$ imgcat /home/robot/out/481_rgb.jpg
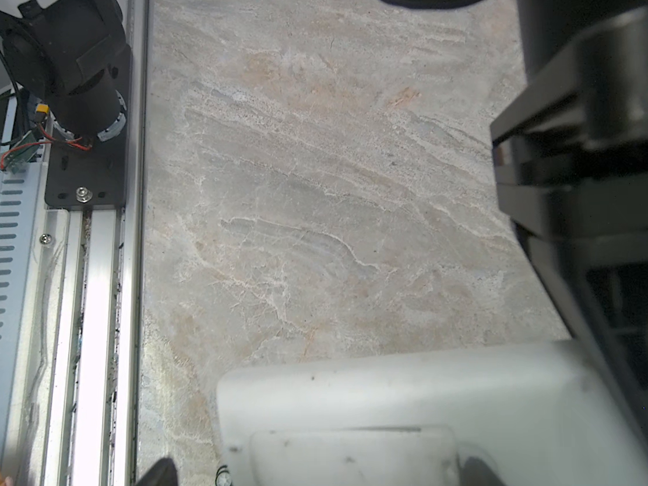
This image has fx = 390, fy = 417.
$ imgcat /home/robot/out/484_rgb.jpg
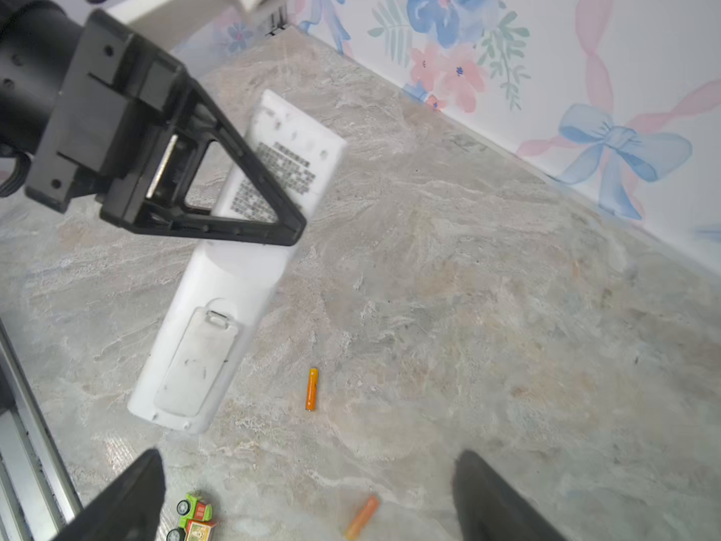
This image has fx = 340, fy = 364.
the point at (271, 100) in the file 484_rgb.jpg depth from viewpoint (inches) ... 6.3
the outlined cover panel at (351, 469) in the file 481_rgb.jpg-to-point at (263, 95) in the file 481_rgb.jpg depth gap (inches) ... 14.5
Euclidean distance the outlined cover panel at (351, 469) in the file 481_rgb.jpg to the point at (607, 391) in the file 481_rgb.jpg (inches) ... 2.6
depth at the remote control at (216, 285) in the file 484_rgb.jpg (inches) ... 6.7
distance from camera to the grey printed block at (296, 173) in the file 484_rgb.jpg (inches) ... 6.7
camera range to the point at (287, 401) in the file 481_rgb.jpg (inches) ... 4.5
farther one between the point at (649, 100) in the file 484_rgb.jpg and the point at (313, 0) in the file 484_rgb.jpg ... point at (313, 0) in the file 484_rgb.jpg
